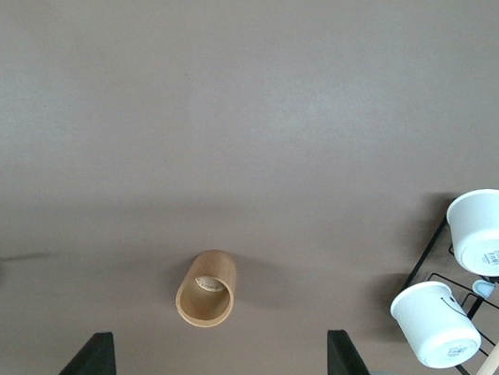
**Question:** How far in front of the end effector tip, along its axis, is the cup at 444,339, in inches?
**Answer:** about 11.2 in

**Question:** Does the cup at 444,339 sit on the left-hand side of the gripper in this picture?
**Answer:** no

